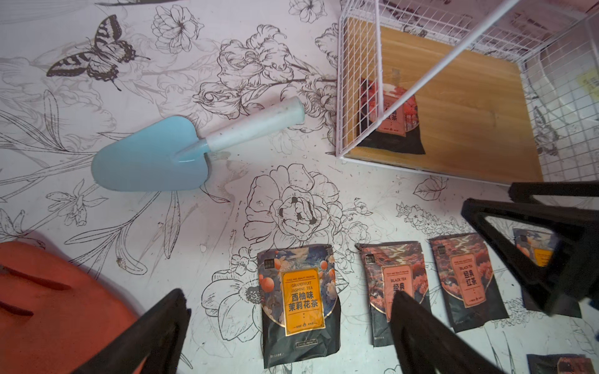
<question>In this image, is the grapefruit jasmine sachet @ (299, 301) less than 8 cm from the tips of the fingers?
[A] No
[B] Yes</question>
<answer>A</answer>
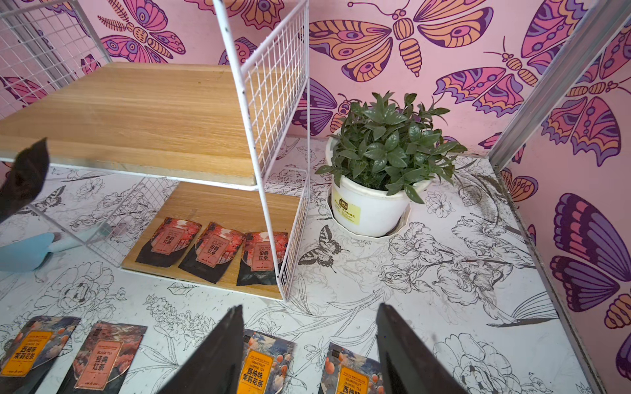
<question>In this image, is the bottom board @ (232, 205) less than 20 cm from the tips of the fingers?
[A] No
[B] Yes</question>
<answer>A</answer>
